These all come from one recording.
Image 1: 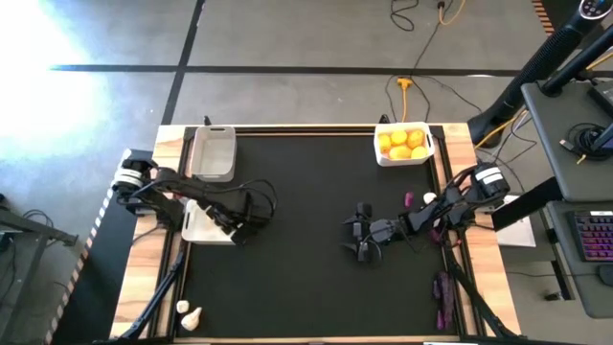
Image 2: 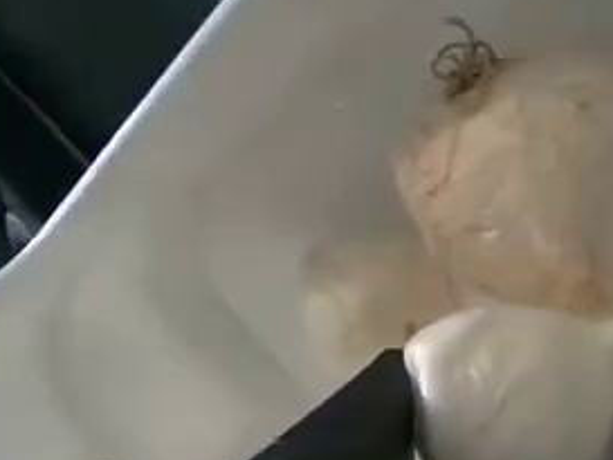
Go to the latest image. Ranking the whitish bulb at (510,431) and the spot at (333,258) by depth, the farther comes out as the spot at (333,258).
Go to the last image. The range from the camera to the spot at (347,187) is 159 millimeters.
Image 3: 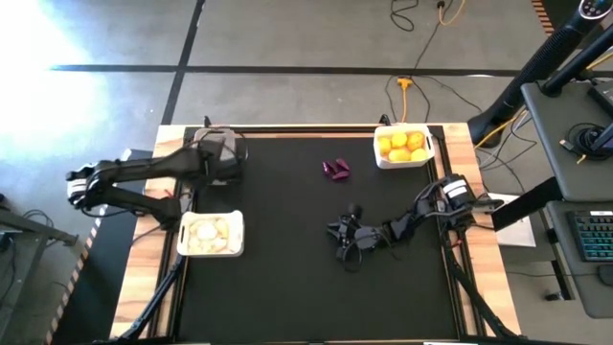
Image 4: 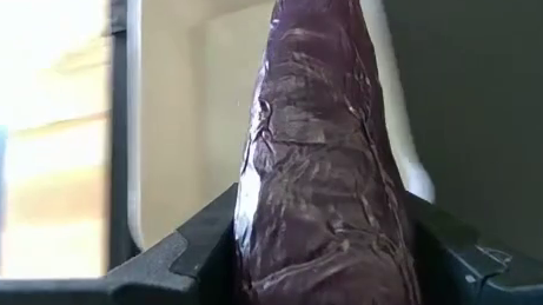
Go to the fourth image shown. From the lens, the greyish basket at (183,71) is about 269 millimeters away.
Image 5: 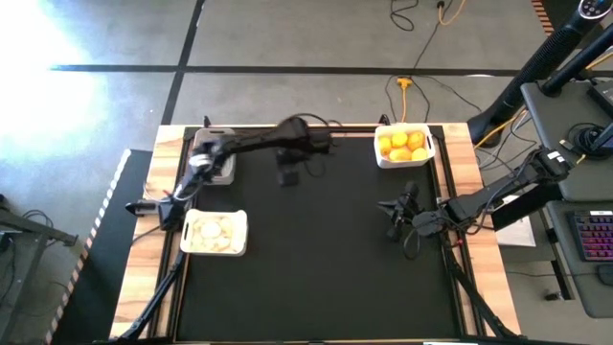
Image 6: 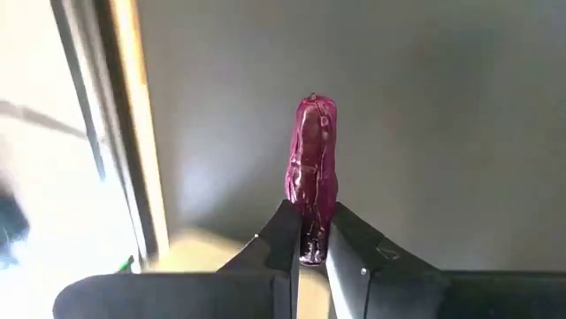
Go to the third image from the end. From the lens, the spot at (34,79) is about 346 millimeters away.
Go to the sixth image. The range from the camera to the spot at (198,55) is 200 millimeters.
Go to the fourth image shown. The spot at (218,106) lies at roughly 275 millimeters from the camera.
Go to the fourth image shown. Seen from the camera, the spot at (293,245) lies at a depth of 67 millimeters.
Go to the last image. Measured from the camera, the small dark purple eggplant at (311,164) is 87 millimeters away.
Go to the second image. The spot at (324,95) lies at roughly 151 millimeters from the camera.
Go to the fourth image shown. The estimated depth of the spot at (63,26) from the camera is 349 millimeters.
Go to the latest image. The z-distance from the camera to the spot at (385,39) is 162 millimeters.
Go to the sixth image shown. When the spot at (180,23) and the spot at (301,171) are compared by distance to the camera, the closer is the spot at (301,171).
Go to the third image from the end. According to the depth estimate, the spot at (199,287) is 62 millimeters from the camera.
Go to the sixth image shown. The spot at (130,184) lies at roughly 268 millimeters from the camera.
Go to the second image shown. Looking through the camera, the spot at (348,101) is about 149 millimeters away.
